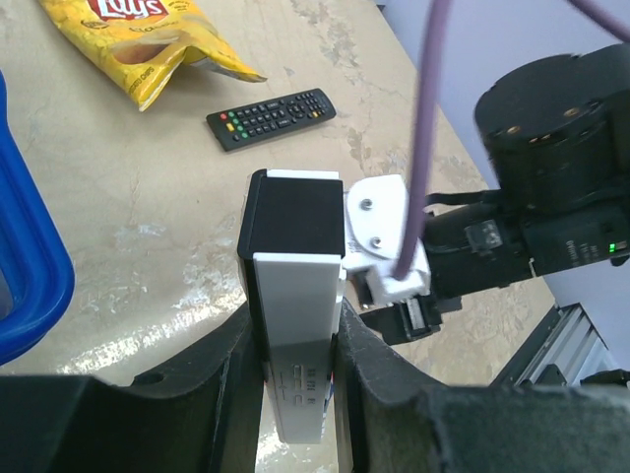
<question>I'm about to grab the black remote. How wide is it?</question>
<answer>4.7 centimetres</answer>
